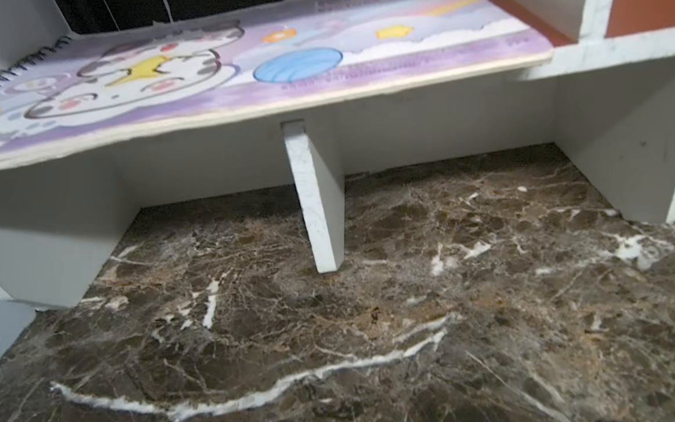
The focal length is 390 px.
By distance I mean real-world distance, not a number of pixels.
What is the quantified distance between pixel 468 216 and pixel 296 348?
145 millimetres

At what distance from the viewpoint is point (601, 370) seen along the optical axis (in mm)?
168

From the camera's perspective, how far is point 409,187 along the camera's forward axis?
311 millimetres

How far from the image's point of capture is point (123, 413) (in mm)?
214

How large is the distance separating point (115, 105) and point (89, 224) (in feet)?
0.558

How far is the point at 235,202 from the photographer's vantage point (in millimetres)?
350

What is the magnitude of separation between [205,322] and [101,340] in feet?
0.220

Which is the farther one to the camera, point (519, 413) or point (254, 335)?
point (254, 335)

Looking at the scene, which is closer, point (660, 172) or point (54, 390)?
point (660, 172)

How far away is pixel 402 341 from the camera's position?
0.206 meters

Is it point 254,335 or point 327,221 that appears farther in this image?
point 254,335

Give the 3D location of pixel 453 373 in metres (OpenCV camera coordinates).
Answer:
(0.058, 0.076, 0.185)

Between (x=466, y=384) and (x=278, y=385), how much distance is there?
95 millimetres

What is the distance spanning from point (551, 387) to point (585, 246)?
98 millimetres

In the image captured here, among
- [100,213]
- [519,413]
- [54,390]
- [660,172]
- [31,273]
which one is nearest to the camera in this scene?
[519,413]

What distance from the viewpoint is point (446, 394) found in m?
0.178

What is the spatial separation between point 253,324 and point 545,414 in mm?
164

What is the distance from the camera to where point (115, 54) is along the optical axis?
26.4 cm

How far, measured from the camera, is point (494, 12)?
18.3 centimetres

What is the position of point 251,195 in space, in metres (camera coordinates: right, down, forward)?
(-0.072, -0.012, 0.353)

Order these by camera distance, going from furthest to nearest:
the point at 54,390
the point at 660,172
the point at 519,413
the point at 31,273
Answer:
1. the point at 31,273
2. the point at 54,390
3. the point at 660,172
4. the point at 519,413

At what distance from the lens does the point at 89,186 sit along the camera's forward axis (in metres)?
0.318

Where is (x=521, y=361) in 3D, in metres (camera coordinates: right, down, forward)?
(0.091, 0.070, 0.181)
